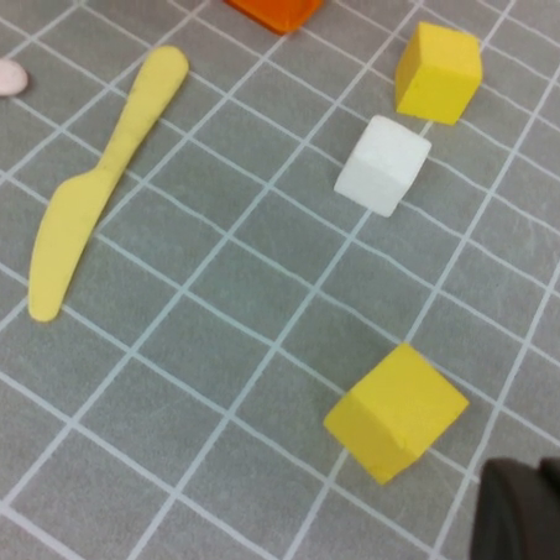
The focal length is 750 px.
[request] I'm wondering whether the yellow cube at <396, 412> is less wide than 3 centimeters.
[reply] No.
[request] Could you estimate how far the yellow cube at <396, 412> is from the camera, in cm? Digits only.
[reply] 28.0
